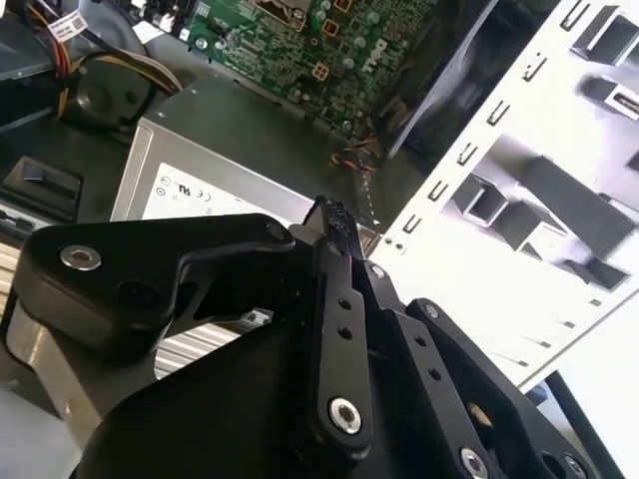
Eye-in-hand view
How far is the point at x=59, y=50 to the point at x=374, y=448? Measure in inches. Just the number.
13.2

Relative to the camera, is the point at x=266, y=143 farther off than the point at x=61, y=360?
Yep

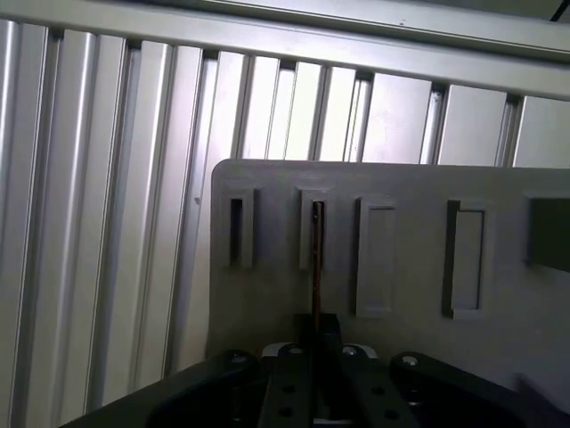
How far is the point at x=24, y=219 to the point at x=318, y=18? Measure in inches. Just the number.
7.3

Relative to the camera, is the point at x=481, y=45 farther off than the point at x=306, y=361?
Yep

